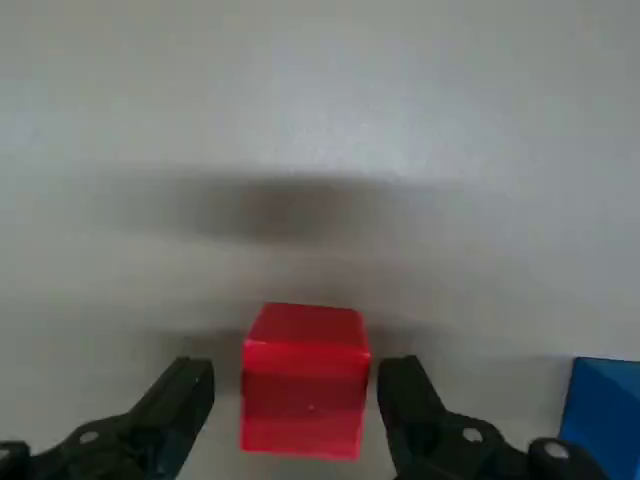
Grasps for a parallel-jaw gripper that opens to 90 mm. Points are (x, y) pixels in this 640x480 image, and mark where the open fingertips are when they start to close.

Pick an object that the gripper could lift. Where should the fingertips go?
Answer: [[227, 358], [383, 372]]

